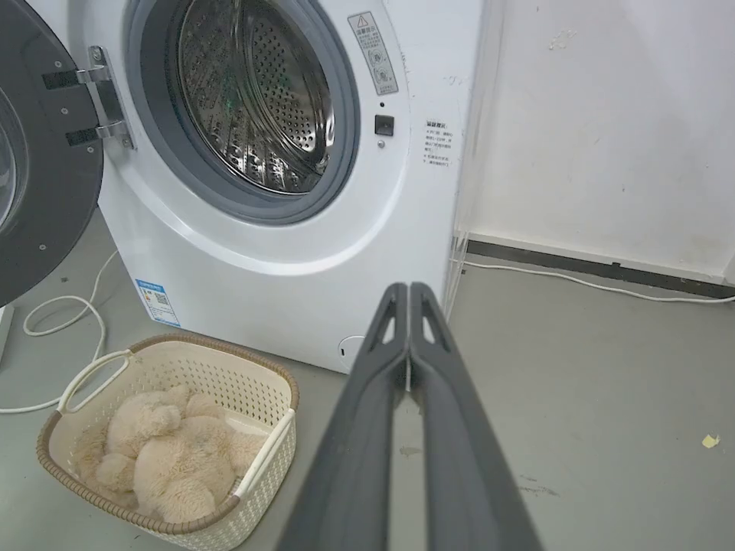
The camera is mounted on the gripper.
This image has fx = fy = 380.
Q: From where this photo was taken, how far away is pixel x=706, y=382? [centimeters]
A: 67.6
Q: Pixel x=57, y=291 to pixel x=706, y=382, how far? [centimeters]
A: 147.8
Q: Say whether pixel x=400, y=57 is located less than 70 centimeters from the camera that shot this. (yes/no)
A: yes
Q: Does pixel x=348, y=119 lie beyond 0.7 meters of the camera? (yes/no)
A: no
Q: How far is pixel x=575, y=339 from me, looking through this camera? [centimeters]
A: 78.9
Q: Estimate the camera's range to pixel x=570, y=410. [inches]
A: 25.7
